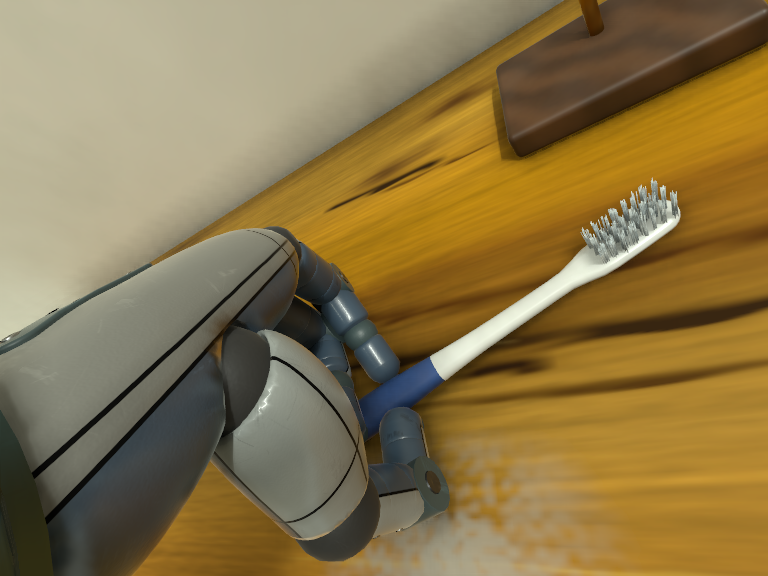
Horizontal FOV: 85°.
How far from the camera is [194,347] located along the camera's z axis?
0.232ft

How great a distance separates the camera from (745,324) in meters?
0.11

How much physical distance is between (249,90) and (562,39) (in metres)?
0.20

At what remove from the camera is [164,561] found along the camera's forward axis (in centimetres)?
20.3

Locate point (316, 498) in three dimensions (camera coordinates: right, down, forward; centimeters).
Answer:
(-1.4, 4.4, 8.7)

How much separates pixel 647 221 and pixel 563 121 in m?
0.06

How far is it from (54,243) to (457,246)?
45.4 cm

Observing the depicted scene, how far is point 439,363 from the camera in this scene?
0.15 metres

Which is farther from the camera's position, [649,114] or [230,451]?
[649,114]

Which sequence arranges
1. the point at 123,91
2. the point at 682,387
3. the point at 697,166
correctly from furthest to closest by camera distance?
the point at 123,91
the point at 697,166
the point at 682,387

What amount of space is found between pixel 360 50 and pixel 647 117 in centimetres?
17.1

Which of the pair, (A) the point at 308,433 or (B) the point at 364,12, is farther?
(B) the point at 364,12

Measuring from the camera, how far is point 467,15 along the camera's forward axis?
237 millimetres

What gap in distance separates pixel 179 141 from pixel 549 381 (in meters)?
0.32

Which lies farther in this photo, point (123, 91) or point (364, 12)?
point (123, 91)

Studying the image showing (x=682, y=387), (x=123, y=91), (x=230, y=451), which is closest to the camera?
(x=230, y=451)

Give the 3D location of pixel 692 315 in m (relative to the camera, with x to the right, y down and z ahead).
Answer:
(0.087, 0.008, 0.118)

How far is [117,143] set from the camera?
32.5cm

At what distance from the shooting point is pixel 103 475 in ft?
0.17

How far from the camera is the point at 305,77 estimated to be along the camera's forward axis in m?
0.27

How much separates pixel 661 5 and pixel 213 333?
0.20 metres

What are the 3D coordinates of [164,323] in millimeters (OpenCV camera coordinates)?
(-37, 6, 70)

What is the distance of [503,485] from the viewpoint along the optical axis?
0.13 meters
